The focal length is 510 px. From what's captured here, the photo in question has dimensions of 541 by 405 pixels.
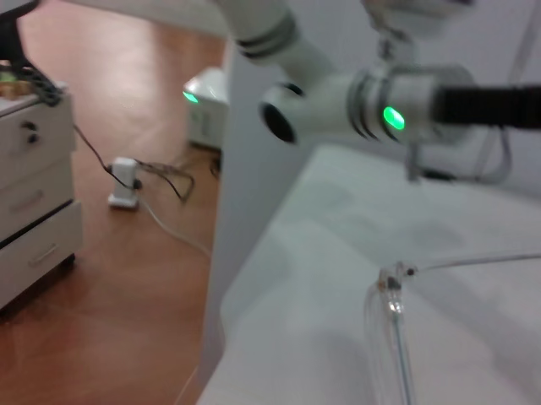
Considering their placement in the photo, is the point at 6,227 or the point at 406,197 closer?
the point at 406,197

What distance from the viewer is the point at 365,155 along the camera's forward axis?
736 millimetres

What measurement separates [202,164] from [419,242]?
5.580ft

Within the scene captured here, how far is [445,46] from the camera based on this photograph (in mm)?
651

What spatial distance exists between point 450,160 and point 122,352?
940 mm

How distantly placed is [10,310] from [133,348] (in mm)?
331

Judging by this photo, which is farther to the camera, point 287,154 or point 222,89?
point 222,89

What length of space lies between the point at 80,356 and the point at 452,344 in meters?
1.041

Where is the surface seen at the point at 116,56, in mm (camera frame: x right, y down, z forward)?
(-972, -906, 3136)

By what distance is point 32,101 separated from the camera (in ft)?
3.715

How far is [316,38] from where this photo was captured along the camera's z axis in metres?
0.700

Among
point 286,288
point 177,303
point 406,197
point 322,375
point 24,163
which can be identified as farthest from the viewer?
point 177,303

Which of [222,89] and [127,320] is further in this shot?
[222,89]

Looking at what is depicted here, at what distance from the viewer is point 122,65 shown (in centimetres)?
302.9

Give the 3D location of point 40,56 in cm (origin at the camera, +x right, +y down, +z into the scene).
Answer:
(-130.8, -82.4, 287.6)

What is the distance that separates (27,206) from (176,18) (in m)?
3.213

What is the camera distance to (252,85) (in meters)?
0.769

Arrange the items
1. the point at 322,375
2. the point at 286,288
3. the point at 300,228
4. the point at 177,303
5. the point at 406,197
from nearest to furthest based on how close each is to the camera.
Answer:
1. the point at 322,375
2. the point at 286,288
3. the point at 300,228
4. the point at 406,197
5. the point at 177,303

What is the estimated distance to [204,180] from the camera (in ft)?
6.821

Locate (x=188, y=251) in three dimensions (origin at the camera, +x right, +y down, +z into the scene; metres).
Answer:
(-0.287, 0.154, 1.665)

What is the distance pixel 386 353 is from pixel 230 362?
0.425 ft

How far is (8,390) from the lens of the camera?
1.126 meters

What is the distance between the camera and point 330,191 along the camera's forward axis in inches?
24.72
